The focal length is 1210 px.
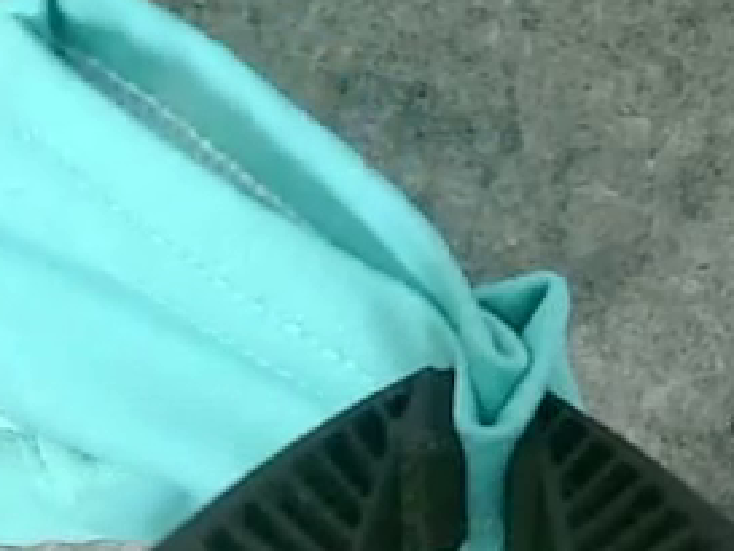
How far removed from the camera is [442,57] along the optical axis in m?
0.225

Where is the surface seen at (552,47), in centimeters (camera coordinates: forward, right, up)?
(22.2, 3.4, 4.3)

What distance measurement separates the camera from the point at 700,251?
23.2cm

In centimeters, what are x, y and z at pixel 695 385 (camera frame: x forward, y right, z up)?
(24.1, 6.6, -2.3)

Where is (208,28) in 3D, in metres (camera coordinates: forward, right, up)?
(0.228, -0.029, 0.046)

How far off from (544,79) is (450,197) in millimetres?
29

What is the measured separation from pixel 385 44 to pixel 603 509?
0.436ft

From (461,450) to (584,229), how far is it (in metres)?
0.114

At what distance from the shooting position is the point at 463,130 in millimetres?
229

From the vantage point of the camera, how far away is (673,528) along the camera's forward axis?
10.6cm

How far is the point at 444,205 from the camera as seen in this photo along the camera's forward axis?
0.234 metres

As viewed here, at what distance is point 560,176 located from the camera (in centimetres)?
23.0

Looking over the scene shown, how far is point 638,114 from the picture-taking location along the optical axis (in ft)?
0.737

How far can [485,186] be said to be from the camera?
0.232m

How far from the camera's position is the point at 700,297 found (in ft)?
0.771
